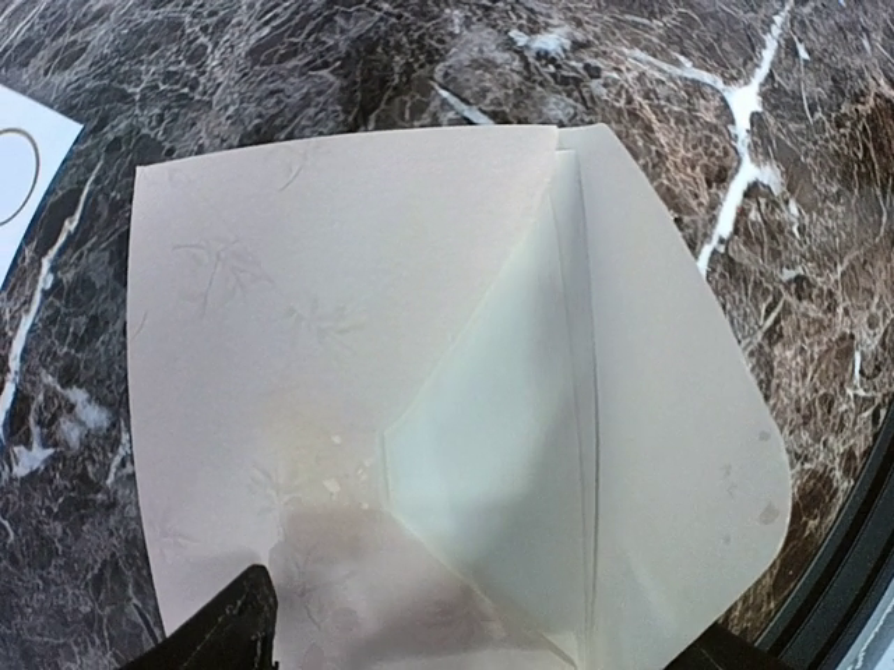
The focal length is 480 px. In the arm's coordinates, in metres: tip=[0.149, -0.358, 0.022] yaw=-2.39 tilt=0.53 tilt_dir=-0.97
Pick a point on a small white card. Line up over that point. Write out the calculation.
Small white card: at (38, 136)
Spot straight below the gripper: (443, 576)
Error right in the picture ≈ -0.124 m
Error up in the picture ≈ 0.119 m
Picture right, in the arm's axes = (cos(yaw), sin(yaw)) = (cos(-2.39), sin(-2.39)) = (-0.731, -0.683)
Picture up, in the arm's axes = (-sin(yaw), cos(yaw)) = (0.683, -0.731)
Move = error right * picture right + error up * picture up = -0.124 * (-0.731, -0.683) + 0.119 * (0.683, -0.731) = (0.172, -0.002) m
Target = tip + move = (0.149, -0.358) + (0.172, -0.002) = (0.321, -0.360) m
Distance to move = sqrt(0.172^2 + (-0.002)^2) = 0.172 m
Lined up before the move (within 0.02 m)? 0.172 >= 0.02, so no
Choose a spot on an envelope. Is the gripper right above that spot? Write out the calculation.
Envelope: at (398, 334)
Spot straight below the gripper: (443, 576)
Error right in the picture ≈ -0.009 m
Error up in the picture ≈ 0.056 m
Picture right, in the arm's axes = (cos(yaw), sin(yaw)) = (cos(-2.39), sin(-2.39)) = (-0.731, -0.683)
Picture up, in the arm's axes = (-sin(yaw), cos(yaw)) = (0.683, -0.731)
Move = error right * picture right + error up * picture up = -0.009 * (-0.731, -0.683) + 0.056 * (0.683, -0.731) = (0.045, -0.035) m
Target = tip + move = (0.149, -0.358) + (0.045, -0.035) = (0.194, -0.393) m
Distance to move = sqrt(0.045^2 + (-0.035)^2) = 0.057 m
Lined up (within 0.02 m)? 0.057 >= 0.02, so no
